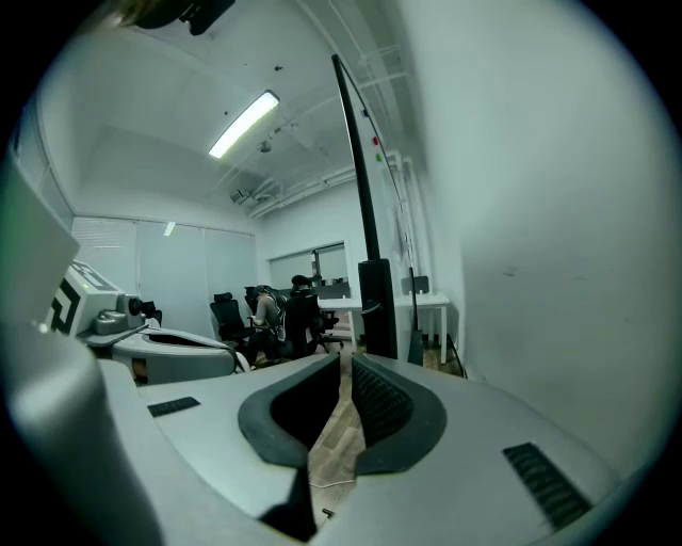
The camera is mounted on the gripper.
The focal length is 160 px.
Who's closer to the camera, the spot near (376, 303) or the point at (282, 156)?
The spot near (376, 303).
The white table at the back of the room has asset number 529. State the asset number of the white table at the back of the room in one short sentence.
The white table's asset number is 529.
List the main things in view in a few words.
Gripper jaws, people, office chairs, white table, ceiling light, pipes, walls
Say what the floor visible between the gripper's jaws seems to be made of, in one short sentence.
It seems to be made of wood or wood-look planks.
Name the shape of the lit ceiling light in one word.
Rectangular
